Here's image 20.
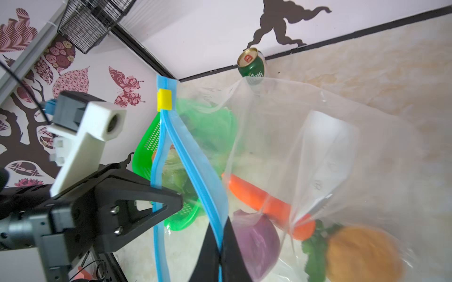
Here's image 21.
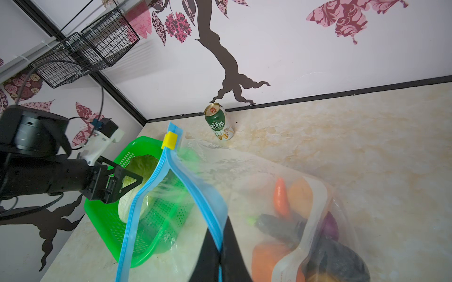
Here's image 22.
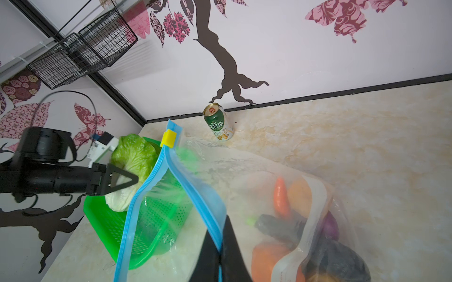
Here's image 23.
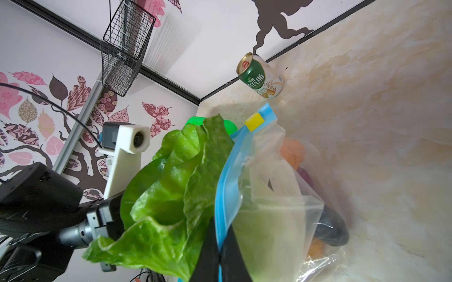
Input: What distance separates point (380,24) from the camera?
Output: ~0.271 meters.
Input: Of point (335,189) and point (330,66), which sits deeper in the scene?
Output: Point (330,66).
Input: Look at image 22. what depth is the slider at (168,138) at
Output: ~0.125 meters.
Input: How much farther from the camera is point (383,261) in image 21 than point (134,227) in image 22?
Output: 0.068 meters.
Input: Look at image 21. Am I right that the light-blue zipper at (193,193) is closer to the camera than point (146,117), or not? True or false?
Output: True.
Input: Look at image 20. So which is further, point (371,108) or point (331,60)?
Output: Point (331,60).
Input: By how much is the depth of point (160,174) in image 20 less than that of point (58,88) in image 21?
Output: 0.446 meters.
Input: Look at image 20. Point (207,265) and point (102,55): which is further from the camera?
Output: Point (102,55).
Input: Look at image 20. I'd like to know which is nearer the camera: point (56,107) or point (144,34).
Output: Point (56,107).
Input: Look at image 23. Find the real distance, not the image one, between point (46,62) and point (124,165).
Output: ~0.751 meters.
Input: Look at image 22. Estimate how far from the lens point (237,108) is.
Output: ~0.636 meters.
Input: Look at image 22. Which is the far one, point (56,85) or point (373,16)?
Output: Point (56,85).
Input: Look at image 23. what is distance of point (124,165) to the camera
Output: ~0.196 meters.
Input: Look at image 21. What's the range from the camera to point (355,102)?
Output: ~0.422 meters.
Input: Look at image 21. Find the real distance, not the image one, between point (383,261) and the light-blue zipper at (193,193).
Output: ~0.345 meters.
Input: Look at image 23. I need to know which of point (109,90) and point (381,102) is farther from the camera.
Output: Point (109,90).
